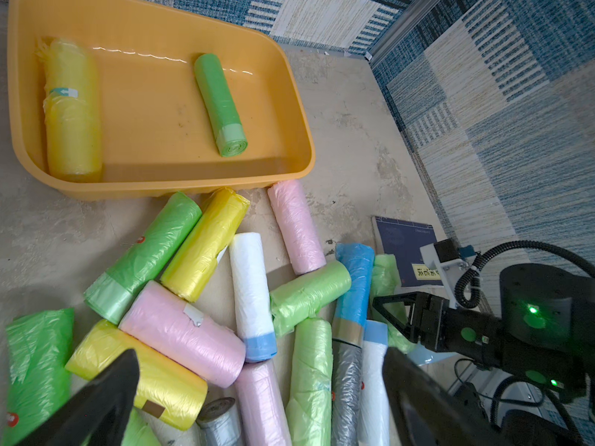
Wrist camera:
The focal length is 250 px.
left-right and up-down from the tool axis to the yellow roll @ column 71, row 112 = 203 millimetres left and 61 millimetres up
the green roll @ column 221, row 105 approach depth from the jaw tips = 327 millimetres
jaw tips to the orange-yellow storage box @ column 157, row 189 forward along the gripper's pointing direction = 185 millimetres
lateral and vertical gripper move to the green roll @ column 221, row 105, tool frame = 59 millimetres left and 59 millimetres up
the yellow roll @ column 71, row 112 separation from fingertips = 307 millimetres
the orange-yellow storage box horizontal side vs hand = left
